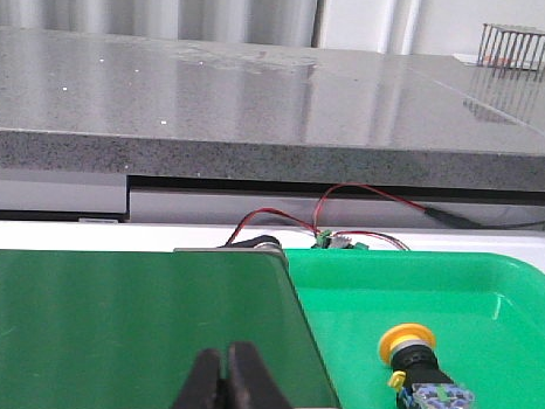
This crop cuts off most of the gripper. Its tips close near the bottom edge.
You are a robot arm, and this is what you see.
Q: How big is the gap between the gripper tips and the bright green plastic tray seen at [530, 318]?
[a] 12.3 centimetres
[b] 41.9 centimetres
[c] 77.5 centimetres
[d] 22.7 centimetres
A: b
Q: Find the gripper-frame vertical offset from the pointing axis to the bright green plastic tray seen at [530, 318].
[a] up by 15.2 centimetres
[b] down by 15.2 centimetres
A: b
